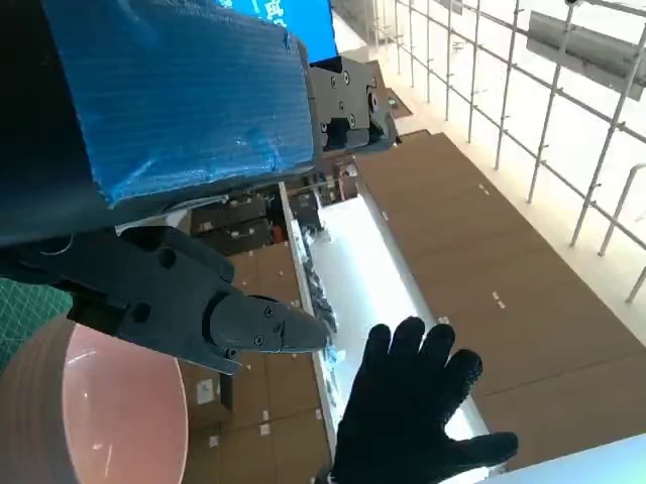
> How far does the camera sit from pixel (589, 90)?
97.7 inches.
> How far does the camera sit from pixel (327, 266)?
127.3 inches.
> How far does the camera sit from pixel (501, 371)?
75.8 inches.
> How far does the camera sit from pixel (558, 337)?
78.3 inches.
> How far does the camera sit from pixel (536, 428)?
67.7 inches.
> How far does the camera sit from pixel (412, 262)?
99.3 inches.
